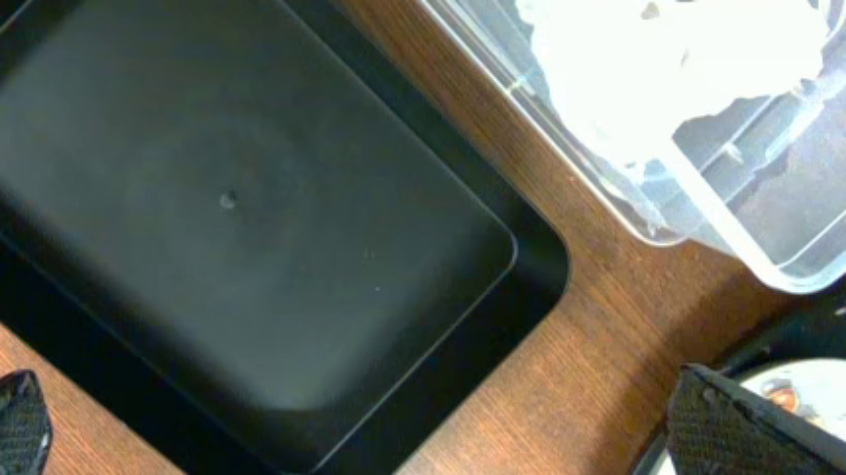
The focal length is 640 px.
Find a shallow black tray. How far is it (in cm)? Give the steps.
Position in the image: (132, 136)
Edges: (45, 354), (361, 38)
Apparent size = √((361 − 45)² + (354 − 38)²) = 447 px
Actual size ≈ 19.3 cm
Distance from the camera = focal length × actual size ÷ apparent size = 640 × 19.3 ÷ 447 = 27.6 cm
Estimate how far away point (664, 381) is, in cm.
34.1
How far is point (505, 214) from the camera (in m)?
0.313
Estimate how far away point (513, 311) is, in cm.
30.7
